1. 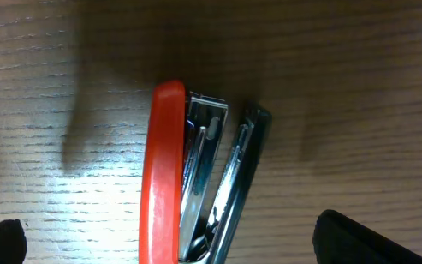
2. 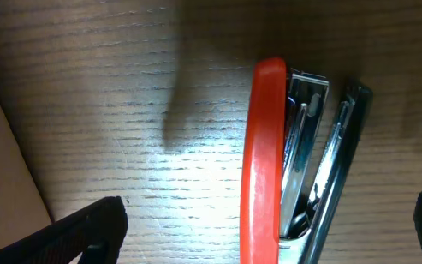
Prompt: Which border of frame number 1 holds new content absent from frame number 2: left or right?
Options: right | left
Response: right

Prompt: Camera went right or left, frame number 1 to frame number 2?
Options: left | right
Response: left

